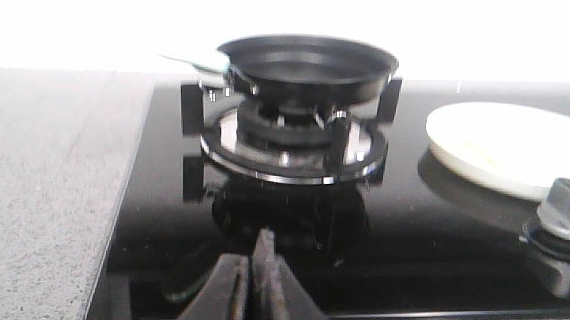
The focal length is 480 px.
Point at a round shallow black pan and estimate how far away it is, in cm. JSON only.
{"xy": [287, 71], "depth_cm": 47.0}
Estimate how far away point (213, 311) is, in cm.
9.4
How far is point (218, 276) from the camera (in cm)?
11.4
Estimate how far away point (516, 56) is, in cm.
74.4
